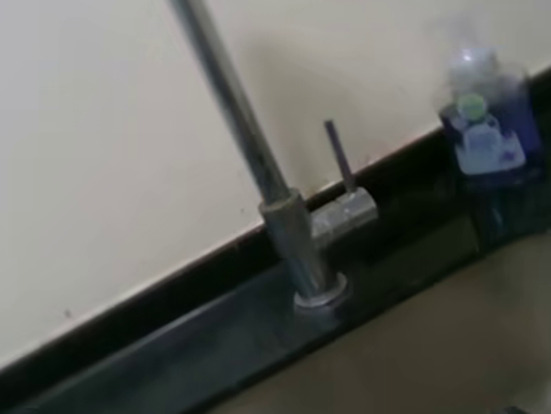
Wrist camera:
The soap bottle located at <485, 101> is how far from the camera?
34.6 cm
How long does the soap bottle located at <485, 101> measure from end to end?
11.7 cm
